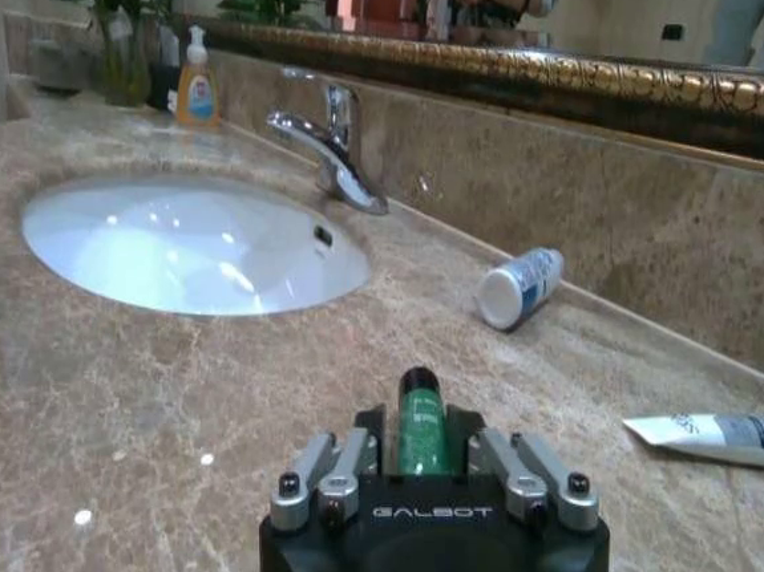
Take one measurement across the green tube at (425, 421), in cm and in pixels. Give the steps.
Actual size ~ 2.1 cm
Endpoints: (400, 421), (444, 421)
Size in the image = 444 - 400 = 44 px
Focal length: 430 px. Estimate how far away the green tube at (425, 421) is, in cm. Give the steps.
Distance from the camera = focal length * actual size / size in the image = 430 * 2.1 / 44 = 20.5 cm
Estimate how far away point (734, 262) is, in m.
0.373
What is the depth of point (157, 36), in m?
1.041
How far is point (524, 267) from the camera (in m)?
0.370
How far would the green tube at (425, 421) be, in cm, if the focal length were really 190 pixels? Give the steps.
Distance from the camera = focal length * actual size / size in the image = 190 * 2.1 / 44 = 9.1 cm
